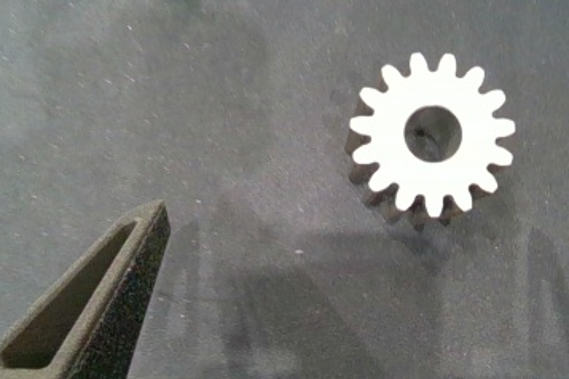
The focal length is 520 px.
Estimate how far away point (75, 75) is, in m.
0.153
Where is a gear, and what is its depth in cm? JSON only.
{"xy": [427, 134], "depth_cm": 15.1}
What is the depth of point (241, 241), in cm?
15.2
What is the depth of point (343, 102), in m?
0.155
